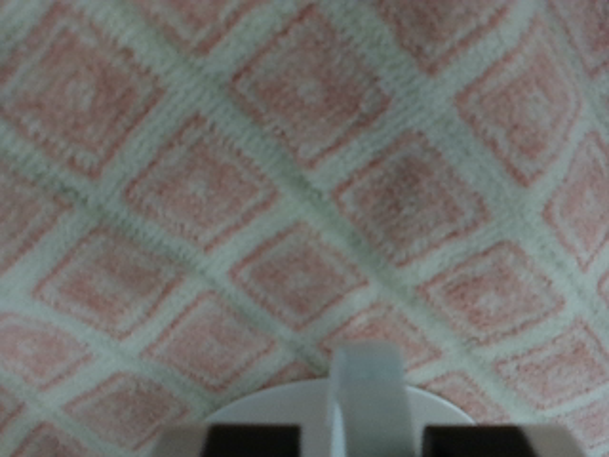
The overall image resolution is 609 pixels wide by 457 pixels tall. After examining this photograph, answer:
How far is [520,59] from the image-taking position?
0.080 meters

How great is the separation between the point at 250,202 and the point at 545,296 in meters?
0.051

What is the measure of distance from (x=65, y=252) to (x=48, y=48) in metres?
0.031

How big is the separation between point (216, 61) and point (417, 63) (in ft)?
0.090

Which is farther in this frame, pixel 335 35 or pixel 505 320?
pixel 505 320

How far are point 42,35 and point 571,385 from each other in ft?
0.341

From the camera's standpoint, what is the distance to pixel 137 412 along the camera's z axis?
0.112 meters

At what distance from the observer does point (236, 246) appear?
3.71 inches

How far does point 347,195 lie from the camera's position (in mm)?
89

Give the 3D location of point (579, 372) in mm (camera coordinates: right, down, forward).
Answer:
(48, 26, 107)

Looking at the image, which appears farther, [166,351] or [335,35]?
[166,351]

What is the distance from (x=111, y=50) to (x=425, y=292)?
0.197 feet

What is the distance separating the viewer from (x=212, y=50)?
0.079m

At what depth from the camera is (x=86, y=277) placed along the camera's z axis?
0.092m

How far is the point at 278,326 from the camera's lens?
4.08 inches

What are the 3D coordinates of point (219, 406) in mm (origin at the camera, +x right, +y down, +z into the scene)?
(-18, 35, 113)

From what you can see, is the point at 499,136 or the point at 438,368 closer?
the point at 499,136

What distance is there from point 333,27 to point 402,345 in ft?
0.188

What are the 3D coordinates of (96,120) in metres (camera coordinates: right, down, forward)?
(-0.030, -0.015, 0.080)

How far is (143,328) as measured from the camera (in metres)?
0.100

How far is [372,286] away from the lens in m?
0.098
